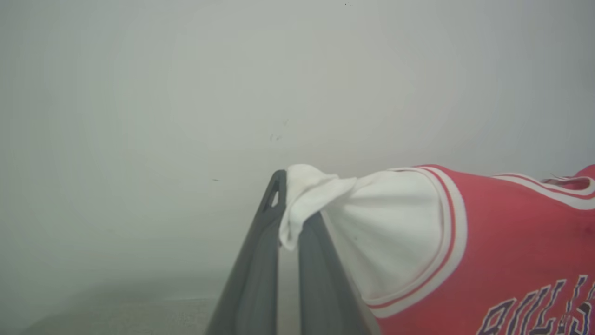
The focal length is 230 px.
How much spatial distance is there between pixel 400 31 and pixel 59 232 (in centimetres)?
68.5

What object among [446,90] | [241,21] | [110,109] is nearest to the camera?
[241,21]

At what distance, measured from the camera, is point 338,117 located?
398 mm

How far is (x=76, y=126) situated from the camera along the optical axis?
1.194ft

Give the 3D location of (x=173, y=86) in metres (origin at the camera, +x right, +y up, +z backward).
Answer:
(-0.193, 0.119, -0.358)

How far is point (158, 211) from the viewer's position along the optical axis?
0.396 m

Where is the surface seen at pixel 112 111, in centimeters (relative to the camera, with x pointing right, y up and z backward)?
(-29.9, 8.1, -36.2)

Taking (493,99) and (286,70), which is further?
(493,99)

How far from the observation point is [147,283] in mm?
447

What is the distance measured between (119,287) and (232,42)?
0.514 meters

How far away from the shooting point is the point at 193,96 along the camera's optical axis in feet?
1.198

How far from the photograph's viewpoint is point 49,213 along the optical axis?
0.399 meters

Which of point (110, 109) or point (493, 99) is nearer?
point (110, 109)

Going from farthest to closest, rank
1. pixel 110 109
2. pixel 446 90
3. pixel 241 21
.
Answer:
pixel 446 90 → pixel 110 109 → pixel 241 21

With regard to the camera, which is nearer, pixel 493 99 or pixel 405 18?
pixel 405 18

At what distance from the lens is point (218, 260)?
45.9cm

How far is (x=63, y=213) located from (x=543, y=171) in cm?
99.4

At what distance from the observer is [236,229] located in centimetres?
43.8

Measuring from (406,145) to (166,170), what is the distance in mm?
440

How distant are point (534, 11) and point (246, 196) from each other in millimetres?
598

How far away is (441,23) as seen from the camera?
35.8 cm

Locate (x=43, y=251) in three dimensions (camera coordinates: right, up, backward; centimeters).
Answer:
(-48.8, -17.5, -41.2)

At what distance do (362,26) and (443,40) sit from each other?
14.7 centimetres
